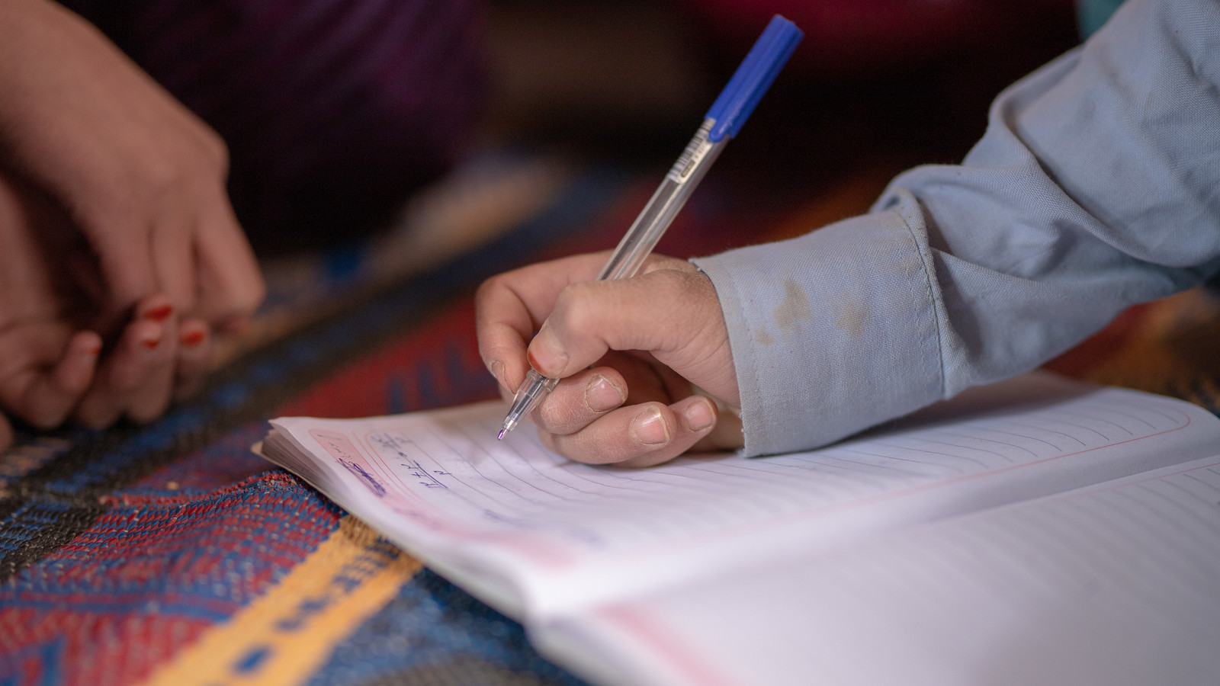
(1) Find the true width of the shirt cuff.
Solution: About 3 inches
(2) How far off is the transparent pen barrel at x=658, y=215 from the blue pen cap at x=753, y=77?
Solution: About 2 inches
